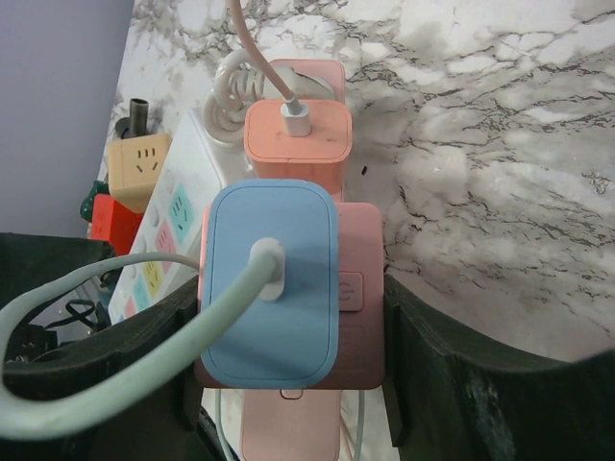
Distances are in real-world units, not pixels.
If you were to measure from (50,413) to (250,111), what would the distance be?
0.412 feet

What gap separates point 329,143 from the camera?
149mm

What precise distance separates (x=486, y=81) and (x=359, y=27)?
0.100 metres

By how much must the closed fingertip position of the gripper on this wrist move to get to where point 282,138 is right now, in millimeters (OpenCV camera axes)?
(-5, -57, 1)

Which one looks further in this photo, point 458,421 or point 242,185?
point 242,185

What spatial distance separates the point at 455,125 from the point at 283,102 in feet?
0.317

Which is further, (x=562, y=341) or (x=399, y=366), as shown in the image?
(x=562, y=341)

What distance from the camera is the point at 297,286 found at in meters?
0.092

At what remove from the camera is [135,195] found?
13.22 inches

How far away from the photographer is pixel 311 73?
0.201 m

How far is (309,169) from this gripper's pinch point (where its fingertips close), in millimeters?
45

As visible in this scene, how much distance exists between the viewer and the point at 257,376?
0.089 m

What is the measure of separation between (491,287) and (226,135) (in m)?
0.154

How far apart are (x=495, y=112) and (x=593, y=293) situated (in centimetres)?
9.3

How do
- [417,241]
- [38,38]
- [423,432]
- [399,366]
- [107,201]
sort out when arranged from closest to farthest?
[423,432]
[399,366]
[417,241]
[107,201]
[38,38]

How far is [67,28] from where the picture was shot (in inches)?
21.47

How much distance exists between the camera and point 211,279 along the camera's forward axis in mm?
92

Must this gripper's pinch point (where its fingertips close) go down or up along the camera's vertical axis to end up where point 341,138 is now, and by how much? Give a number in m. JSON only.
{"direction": "up", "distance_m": 0.057}

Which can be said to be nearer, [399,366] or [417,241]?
[399,366]

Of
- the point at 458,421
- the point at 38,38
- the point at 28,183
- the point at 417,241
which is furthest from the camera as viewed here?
the point at 28,183

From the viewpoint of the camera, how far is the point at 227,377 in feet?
0.292

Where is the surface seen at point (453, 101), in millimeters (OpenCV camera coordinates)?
(76, -70, 199)

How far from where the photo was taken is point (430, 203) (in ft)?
0.670

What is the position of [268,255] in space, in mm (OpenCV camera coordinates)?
(-9, 5, 82)

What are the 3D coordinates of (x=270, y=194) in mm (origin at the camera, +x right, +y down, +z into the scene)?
(-10, -10, 96)

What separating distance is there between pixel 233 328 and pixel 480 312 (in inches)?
5.41

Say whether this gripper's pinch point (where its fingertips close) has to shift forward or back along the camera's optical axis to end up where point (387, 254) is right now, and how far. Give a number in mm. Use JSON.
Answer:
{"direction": "forward", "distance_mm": 71}
